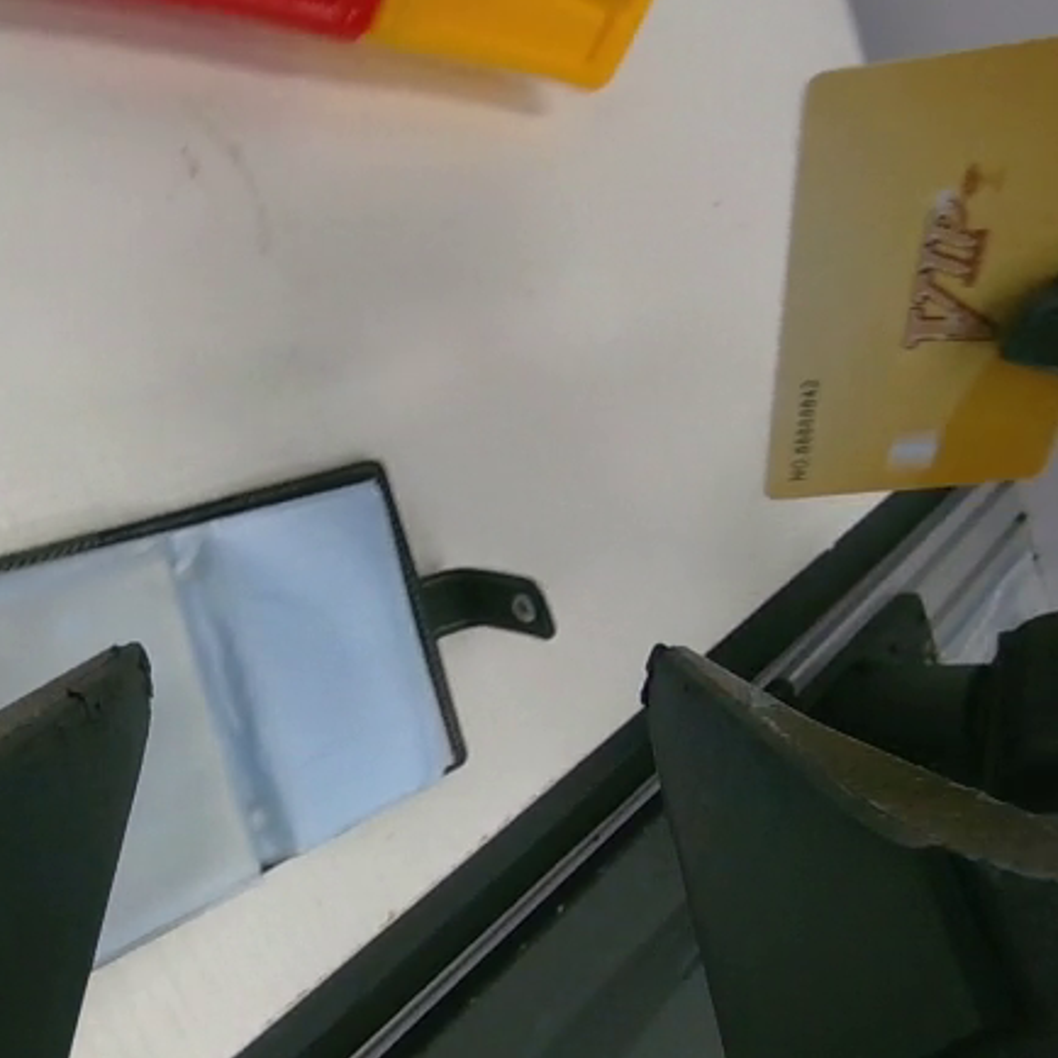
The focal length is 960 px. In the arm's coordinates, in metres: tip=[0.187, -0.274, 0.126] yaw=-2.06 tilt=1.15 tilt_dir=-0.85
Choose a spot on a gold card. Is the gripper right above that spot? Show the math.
Gold card: pixel (971, 174)
Spot straight below the gripper: (102, 675)
Offset right in the picture: about 0.067 m
Offset up in the picture: about 0.079 m
Picture right, in the arm's axes = (cos(yaw), sin(yaw)) = (cos(-2.06), sin(-2.06)) = (-0.470, -0.883)
Picture up, in the arm's axes = (-sin(yaw), cos(yaw)) = (0.883, -0.470)
Move = offset right * picture right + offset up * picture up = 0.067 * (-0.470, -0.883) + 0.079 * (0.883, -0.470) = (0.038, -0.096) m
Target = tip + move = (0.187, -0.274) + (0.038, -0.096) = (0.225, -0.370) m
Distance to move = sqrt(0.038^2 + (-0.096)^2) = 0.103 m
Lined up (within 0.02 m)? 0.103 >= 0.02, so no
